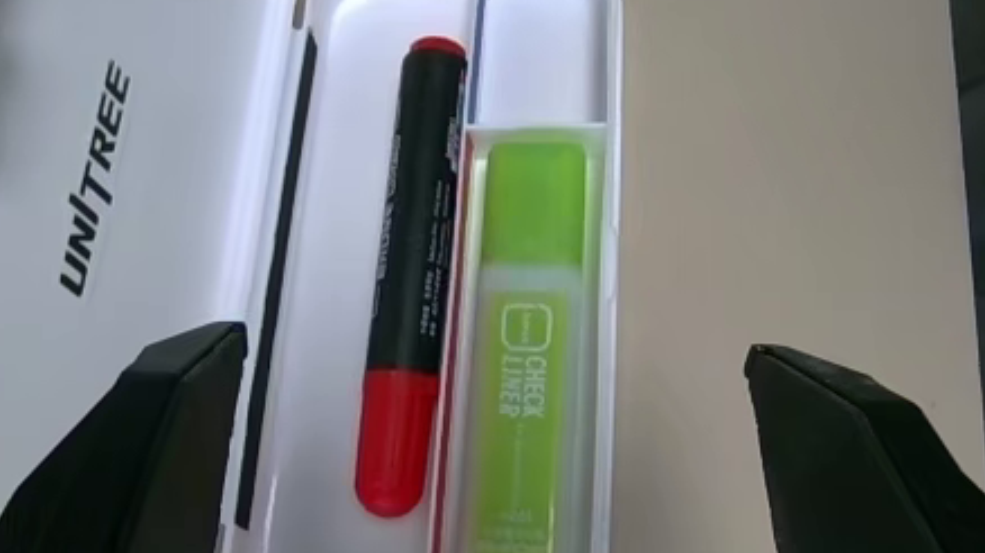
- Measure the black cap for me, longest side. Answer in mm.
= 124
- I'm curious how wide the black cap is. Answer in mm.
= 18
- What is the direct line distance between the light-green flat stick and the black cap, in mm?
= 31
